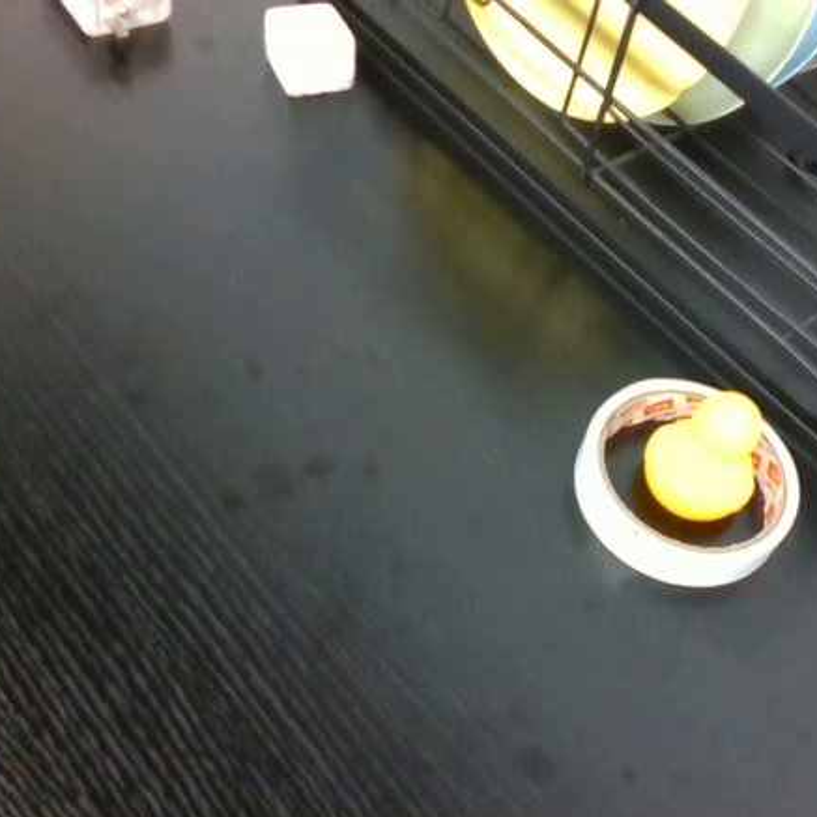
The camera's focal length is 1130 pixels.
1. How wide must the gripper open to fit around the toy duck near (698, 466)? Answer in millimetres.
roughly 43 mm
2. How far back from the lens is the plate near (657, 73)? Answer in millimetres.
roughly 544 mm
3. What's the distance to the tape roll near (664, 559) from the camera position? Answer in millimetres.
roughly 443 mm
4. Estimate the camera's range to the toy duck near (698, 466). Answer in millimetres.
roughly 458 mm
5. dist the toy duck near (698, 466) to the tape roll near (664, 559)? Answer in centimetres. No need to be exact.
roughly 4 cm
